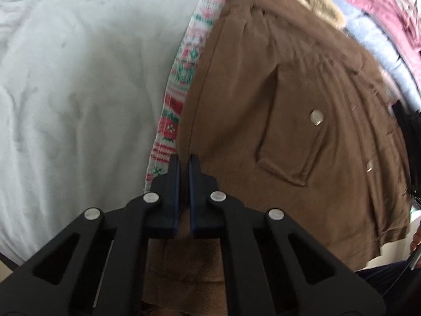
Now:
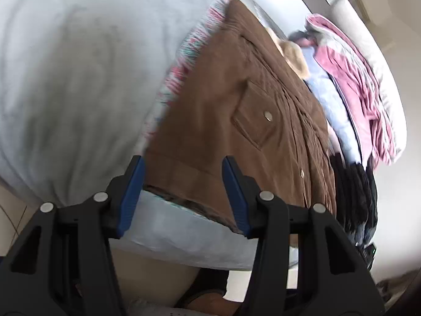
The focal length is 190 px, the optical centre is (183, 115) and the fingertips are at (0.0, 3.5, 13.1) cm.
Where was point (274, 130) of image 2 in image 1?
[327, 135]
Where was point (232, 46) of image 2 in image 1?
[241, 34]
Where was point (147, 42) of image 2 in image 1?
[118, 94]
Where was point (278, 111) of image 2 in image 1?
[327, 98]
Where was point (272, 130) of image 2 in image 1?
[324, 136]
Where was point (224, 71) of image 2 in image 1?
[237, 79]
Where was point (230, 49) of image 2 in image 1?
[239, 40]
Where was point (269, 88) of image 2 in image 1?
[309, 65]
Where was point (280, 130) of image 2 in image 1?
[335, 127]
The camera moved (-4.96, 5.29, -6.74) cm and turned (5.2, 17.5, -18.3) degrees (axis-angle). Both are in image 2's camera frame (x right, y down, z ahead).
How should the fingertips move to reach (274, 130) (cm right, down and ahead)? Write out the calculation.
Match in image 1: (327, 135)
Lens distortion: too large to triangulate
Depth by eye ≈ 24.5 cm
Right of the camera ≈ 12.7 cm
Down from the camera ≈ 2.1 cm
Offset = (right, down, depth) - fingertips = (12.7, 2.1, 24.5) - (0.0, 3.5, 13.1) = (12.7, -1.4, 11.4) cm
Is that point where the fingertips would close? no
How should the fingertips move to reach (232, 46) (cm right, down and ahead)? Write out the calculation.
Match in image 1: (241, 34)
Lens distortion: too large to triangulate
Depth by eye ≈ 28.1 cm
Right of the camera ≈ 7.7 cm
Down from the camera ≈ -10.9 cm
Offset = (right, down, depth) - fingertips = (7.7, -10.9, 28.1) - (0.0, 3.5, 13.1) = (7.7, -14.4, 15.0) cm
Is that point where the fingertips would close? no
